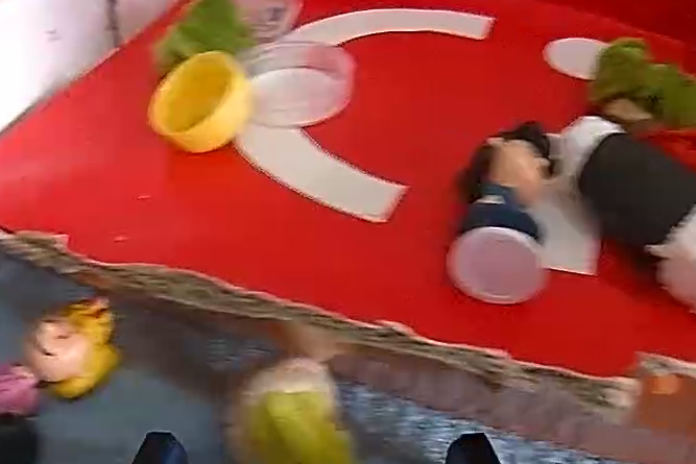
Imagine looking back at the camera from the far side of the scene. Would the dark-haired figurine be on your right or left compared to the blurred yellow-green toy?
Left

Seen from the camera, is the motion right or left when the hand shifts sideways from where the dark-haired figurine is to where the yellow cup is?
Left

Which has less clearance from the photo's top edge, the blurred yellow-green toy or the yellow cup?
The yellow cup

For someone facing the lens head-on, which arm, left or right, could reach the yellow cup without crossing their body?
Right

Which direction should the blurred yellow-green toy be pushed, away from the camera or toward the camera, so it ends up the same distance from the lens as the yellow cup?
Away from the camera

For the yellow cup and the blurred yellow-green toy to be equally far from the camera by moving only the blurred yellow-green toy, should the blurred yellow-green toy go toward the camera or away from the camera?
Away from the camera

